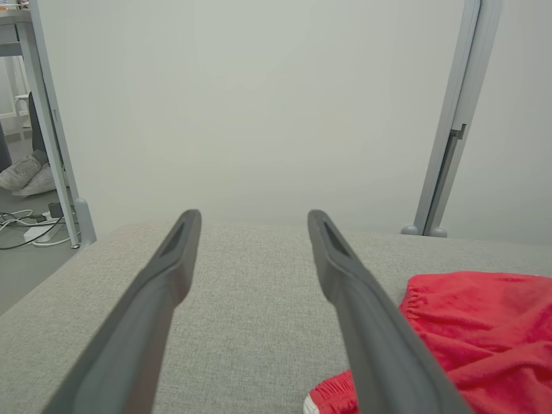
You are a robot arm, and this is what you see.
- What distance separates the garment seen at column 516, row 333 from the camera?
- 201 millimeters
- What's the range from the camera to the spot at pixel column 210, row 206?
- 795 millimeters
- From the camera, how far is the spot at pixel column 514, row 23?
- 537 millimeters
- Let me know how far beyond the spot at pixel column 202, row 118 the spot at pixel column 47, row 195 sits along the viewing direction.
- 693 millimeters
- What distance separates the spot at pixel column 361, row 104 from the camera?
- 635 millimeters
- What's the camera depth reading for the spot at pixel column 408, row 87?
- 609 millimeters
